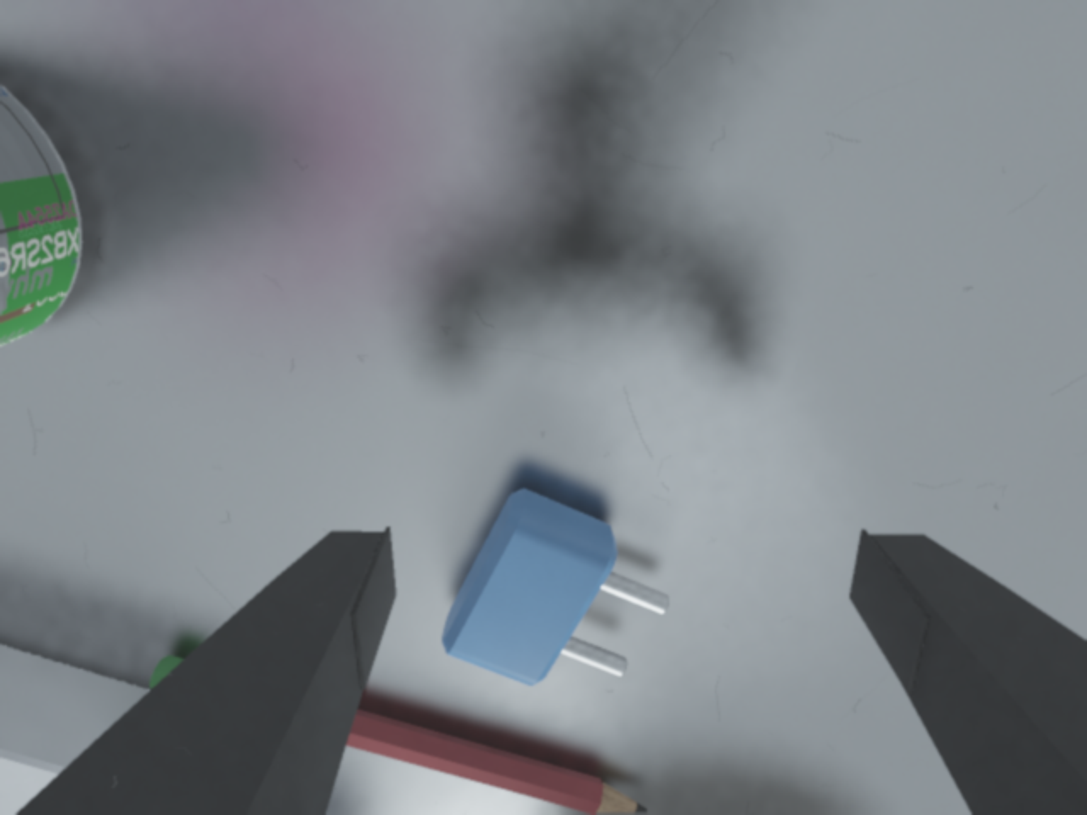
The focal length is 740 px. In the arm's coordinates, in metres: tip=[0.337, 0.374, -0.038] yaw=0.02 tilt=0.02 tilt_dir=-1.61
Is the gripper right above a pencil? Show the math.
Pencil: at (473, 761)
Where the gripper would land: (604, 433)
Gap right in the picture ≈ -0.030 m
Gap up in the picture ≈ -0.084 m
Picture right, in the arm's axes = (cos(yaw), sin(yaw)) = (cos(0.02), sin(0.02)) = (1.000, 0.020)
Picture up, in the arm's axes = (-sin(yaw), cos(yaw)) = (-0.020, 1.000)
Move = gap right × picture right + gap up × picture up = -0.030 × (1.000, 0.020) + (-0.084) × (-0.020, 1.000) = (-0.028, -0.085) m
Goal = tip + move = (0.337, 0.374) + (-0.028, -0.085) = (0.309, 0.289) m
Length of the move = √((-0.028)² + (-0.085)²) = 0.089 m
Lined up (within 0.02 m)? 0.089 ≥ 0.02, so no
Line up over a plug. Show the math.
Plug: at (539, 591)
Where the gripper would land: (604, 433)
Gap right in the picture ≈ -0.014 m
Gap up in the picture ≈ -0.029 m
Picture right, in the arm's axes = (cos(yaw), sin(yaw)) = (cos(0.02), sin(0.02)) = (1.000, 0.020)
Picture up, in the arm's axes = (-sin(yaw), cos(yaw)) = (-0.020, 1.000)
Move = gap right × picture right + gap up × picture up = -0.014 × (1.000, 0.020) + (-0.029) × (-0.020, 1.000) = (-0.013, -0.029) m
Goal = tip + move = (0.337, 0.374) + (-0.013, -0.029) = (0.324, 0.345) m
Length of the move = √((-0.013)² + (-0.029)²) = 0.032 m
Lined up already (within 0.02 m)? 0.032 ≥ 0.02, so no
